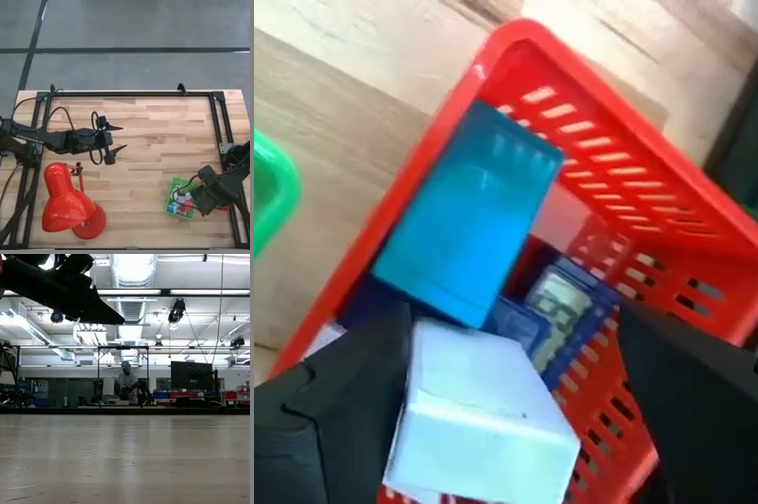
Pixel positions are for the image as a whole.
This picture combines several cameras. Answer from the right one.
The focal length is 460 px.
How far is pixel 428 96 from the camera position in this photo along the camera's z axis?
0.153 m

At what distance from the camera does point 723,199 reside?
5.07 inches

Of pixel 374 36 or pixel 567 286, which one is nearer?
pixel 374 36

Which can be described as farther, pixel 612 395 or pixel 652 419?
pixel 612 395

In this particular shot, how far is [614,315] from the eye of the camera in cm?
17.4

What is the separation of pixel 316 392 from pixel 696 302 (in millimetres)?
134

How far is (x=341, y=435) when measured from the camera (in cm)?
6.5

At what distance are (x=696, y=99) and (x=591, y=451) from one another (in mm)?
141

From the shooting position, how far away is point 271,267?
0.150 m

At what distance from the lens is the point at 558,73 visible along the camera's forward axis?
0.108m

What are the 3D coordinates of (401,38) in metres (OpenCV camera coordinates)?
(-0.034, -0.069, 0.147)

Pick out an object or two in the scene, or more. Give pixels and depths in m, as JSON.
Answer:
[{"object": "red tray", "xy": [653, 183], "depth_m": 0.137}, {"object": "teal block", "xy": [472, 210], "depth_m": 0.130}, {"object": "white block", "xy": [478, 412], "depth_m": 0.081}]

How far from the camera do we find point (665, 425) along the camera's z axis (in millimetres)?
88

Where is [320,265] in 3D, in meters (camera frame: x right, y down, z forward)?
(-0.064, 0.005, 0.155)

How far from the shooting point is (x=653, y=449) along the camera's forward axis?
5.77 inches

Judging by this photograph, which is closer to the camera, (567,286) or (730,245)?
(730,245)

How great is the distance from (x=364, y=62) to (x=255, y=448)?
0.427 feet
